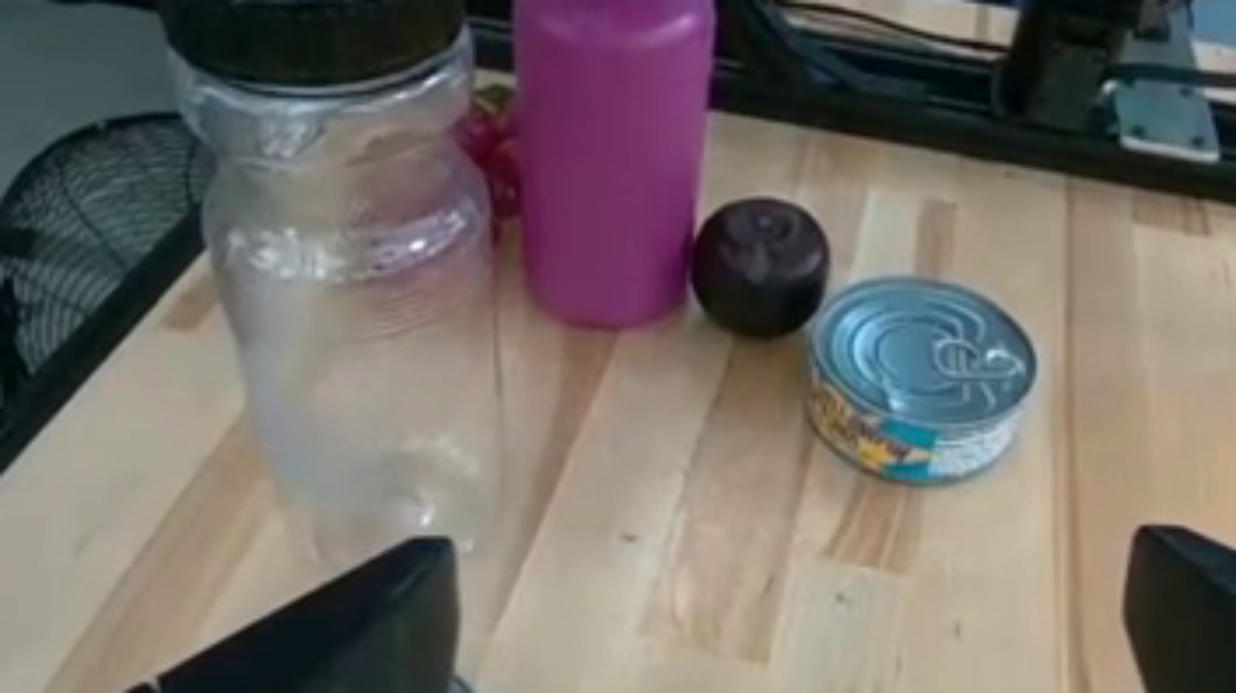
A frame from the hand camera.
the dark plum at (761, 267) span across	5 cm
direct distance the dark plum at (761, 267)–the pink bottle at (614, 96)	9 cm
